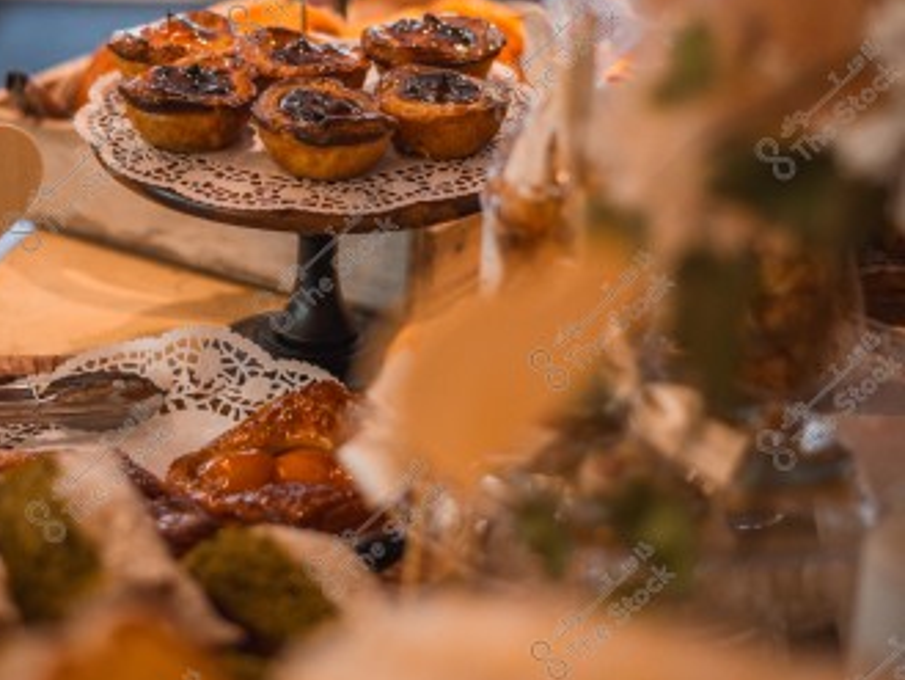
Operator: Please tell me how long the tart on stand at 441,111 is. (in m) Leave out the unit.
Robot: 0.07
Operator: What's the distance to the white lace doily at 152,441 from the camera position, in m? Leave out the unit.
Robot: 1.59
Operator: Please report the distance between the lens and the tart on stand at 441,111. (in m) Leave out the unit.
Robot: 1.75
